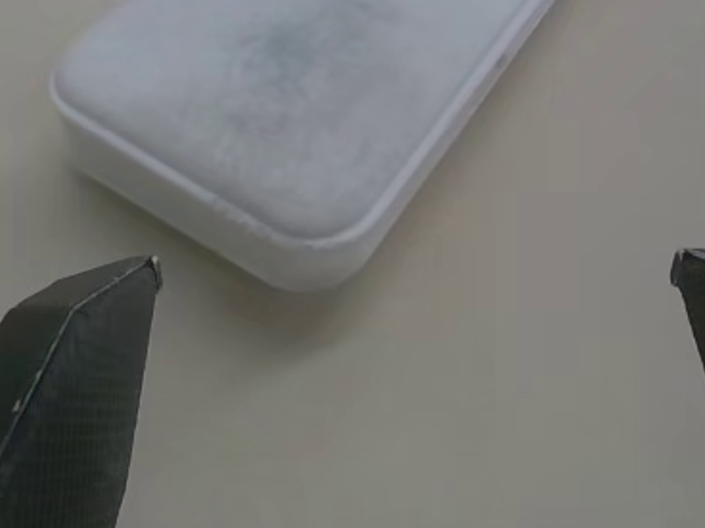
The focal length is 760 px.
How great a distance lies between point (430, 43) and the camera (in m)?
0.18

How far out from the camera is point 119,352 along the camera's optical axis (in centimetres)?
8.5

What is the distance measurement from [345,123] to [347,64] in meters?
0.02

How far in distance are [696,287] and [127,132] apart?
115mm

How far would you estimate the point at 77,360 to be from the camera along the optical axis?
72 mm

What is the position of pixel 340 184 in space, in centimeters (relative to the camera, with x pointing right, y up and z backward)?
(-0.3, 1.7, -15.7)

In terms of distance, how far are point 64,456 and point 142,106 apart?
0.354 feet

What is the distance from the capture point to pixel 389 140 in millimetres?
163

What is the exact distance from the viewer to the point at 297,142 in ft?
0.52

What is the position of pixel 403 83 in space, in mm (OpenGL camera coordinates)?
(12, 42, -171)

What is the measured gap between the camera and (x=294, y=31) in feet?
0.57

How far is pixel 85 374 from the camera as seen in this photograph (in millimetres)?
73

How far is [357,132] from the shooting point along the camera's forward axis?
163 millimetres

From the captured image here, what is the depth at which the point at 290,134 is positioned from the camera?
0.526 ft

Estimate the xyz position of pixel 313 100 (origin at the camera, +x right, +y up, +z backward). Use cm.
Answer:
(-0.9, 3.6, -16.5)
